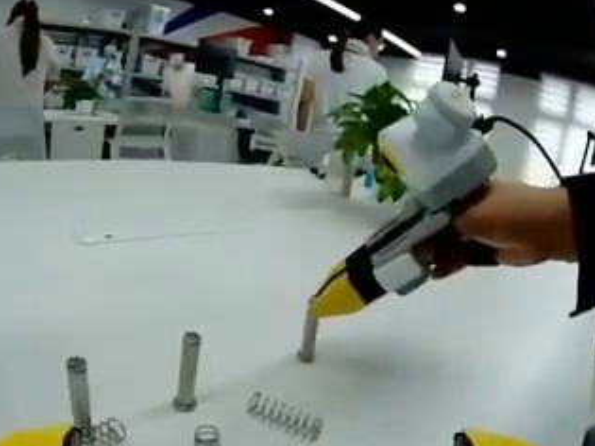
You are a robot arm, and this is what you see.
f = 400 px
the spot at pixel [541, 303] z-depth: 61.9 centimetres
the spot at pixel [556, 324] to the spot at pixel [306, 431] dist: 50.6 centimetres
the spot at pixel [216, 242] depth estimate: 58.0 centimetres
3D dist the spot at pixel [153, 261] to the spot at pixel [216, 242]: 12.7 centimetres
